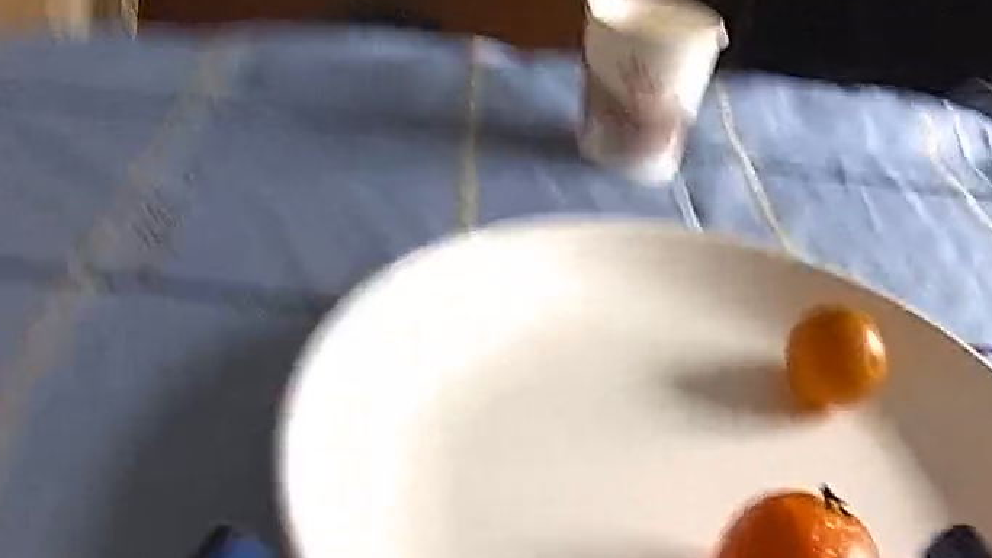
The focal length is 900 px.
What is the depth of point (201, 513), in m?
0.244
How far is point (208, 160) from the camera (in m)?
0.407
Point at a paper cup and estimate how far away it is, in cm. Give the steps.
Location: (648, 48)
Edge pixels: (584, 60), (700, 102)
Apparent size = √((700 - 584)² + (102 - 60)²) = 123 px
True size ≈ 6.3 cm
Depth = focal length × true size / apparent size = 900 × 6.3 / 123 = 46.1 cm
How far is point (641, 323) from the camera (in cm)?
34.4
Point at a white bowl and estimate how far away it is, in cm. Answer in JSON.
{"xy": [527, 409], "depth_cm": 30.1}
